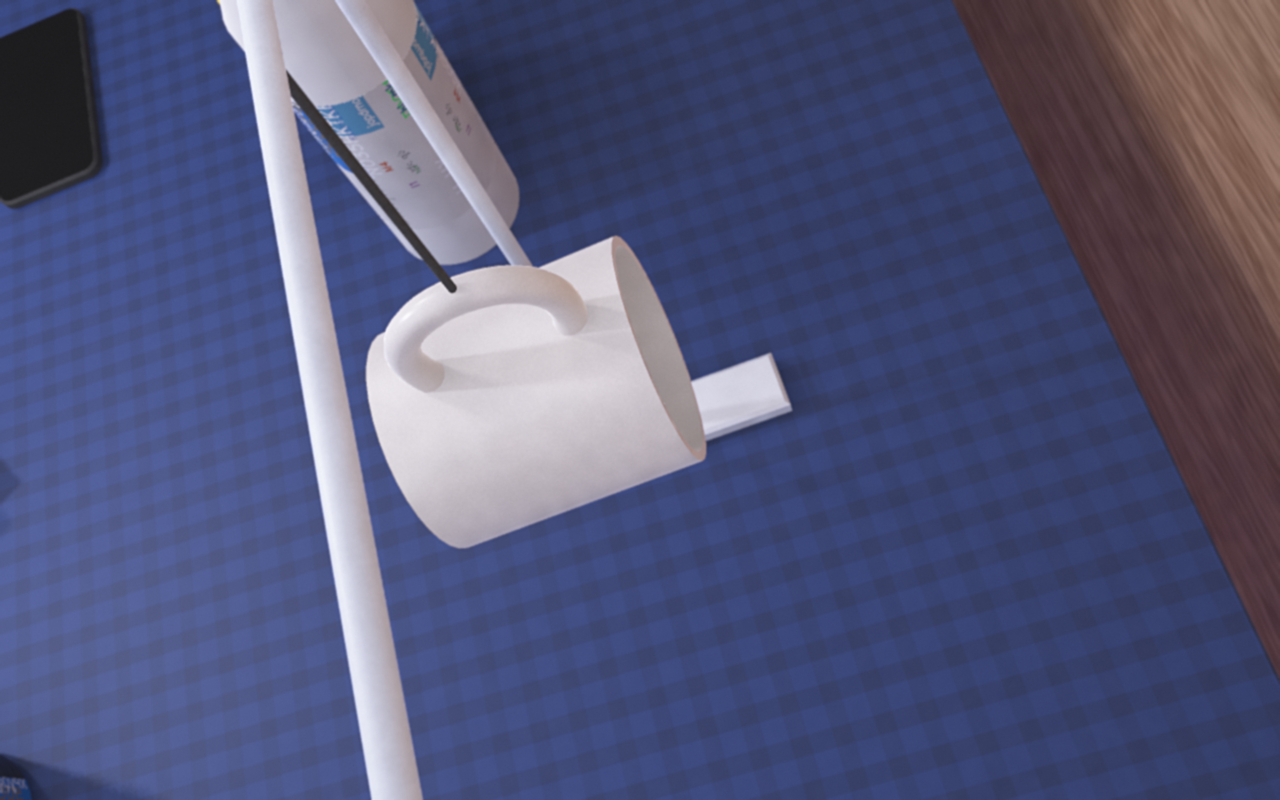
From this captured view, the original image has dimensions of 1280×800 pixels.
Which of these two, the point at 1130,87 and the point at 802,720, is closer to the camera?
the point at 802,720

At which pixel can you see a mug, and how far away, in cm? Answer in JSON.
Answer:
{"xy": [531, 393], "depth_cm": 31.3}

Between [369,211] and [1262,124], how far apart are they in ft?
1.557

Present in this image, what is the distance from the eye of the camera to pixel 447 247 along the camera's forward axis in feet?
2.057

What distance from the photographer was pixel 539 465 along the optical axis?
0.320 m

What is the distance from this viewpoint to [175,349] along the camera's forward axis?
66.4 centimetres

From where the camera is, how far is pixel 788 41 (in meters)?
0.651

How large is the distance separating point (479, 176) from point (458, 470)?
31.1 cm

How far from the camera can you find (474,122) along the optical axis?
0.584 metres

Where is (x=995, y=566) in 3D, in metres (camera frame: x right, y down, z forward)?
(0.163, 0.076, 0.517)

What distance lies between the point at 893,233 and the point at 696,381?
0.431 feet

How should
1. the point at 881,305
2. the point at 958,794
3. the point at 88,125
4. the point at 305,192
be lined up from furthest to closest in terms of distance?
the point at 88,125
the point at 881,305
the point at 958,794
the point at 305,192

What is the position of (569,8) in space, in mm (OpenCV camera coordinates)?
(-43, -241, 696)

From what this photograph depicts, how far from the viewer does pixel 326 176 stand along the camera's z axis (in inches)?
27.09

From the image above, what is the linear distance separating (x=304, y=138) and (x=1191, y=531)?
0.544m

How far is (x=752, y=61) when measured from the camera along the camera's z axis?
25.64 inches

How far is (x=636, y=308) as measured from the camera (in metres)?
0.373

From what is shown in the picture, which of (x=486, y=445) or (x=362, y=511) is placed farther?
(x=486, y=445)
